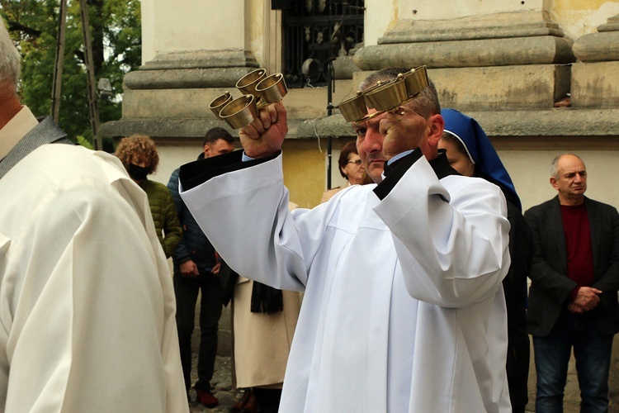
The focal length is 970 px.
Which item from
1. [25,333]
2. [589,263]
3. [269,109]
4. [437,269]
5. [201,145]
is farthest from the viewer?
[201,145]

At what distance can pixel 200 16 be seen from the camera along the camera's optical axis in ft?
28.6

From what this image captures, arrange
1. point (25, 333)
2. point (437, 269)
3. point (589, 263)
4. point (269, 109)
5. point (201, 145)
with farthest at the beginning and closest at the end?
point (201, 145)
point (589, 263)
point (269, 109)
point (437, 269)
point (25, 333)

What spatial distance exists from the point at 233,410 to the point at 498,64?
313 cm

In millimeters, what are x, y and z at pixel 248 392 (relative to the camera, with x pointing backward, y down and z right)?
(-7195, 1384, -451)

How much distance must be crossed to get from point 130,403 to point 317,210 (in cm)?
124

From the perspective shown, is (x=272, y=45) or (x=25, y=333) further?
(x=272, y=45)

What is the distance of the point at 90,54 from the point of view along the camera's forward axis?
15.6 meters

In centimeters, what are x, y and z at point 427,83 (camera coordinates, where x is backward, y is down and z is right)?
(-256, -33, 31)

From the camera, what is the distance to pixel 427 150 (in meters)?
2.79

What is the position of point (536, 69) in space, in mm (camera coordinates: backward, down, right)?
(-6465, -912, 1519)

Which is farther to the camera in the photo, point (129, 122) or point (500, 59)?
point (129, 122)

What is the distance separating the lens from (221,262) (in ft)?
22.5

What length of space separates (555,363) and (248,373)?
2025 mm

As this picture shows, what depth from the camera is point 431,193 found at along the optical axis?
2.35m

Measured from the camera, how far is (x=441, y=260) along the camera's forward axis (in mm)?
2312

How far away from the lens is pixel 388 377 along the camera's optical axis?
266 centimetres

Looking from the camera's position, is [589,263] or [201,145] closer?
[589,263]

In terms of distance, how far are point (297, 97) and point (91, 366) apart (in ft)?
21.8

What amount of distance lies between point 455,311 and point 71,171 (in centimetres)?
112

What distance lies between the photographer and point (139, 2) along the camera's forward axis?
25.2 metres

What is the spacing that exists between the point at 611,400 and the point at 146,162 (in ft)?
11.7

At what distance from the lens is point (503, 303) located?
2.79 metres
